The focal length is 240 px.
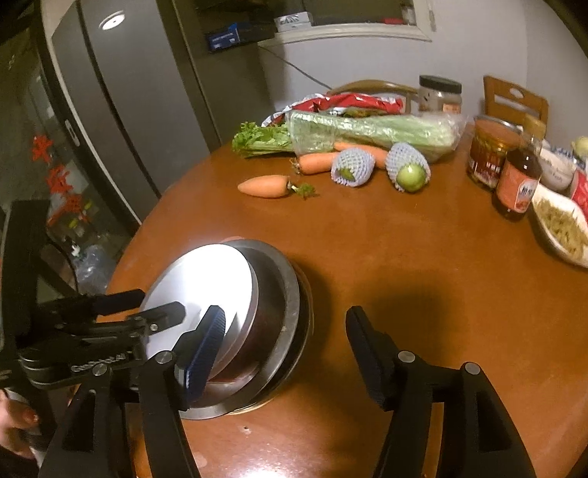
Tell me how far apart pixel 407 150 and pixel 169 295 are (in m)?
0.325

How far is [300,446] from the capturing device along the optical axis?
132mm

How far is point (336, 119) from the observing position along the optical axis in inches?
13.12

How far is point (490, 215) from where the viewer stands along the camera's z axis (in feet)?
0.824

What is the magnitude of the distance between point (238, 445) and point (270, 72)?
4.819 feet

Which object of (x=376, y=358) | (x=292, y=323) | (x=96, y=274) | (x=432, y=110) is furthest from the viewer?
(x=96, y=274)

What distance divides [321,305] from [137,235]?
344 mm

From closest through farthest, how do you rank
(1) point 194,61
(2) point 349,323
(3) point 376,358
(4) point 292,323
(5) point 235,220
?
(3) point 376,358
(2) point 349,323
(4) point 292,323
(5) point 235,220
(1) point 194,61

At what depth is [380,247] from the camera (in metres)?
0.252

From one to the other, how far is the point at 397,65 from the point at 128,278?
1381 millimetres

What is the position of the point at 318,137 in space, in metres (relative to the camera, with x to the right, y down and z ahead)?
(0.040, -0.167, 0.364)

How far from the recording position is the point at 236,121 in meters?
0.960

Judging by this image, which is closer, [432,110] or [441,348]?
[441,348]

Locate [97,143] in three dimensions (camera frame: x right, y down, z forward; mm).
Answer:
(-1136, -575, 939)

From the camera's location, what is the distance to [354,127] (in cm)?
32.5

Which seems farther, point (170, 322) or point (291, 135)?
point (291, 135)

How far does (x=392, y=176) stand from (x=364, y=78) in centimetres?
108.2

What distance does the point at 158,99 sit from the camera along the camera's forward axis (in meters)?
0.675

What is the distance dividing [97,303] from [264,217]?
0.232 meters

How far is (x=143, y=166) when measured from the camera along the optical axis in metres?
0.995

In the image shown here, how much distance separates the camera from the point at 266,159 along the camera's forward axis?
1.444 feet

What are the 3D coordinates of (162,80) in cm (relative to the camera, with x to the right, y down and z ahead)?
(-46.1, -57.3, 60.8)

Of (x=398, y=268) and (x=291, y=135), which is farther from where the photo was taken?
(x=291, y=135)
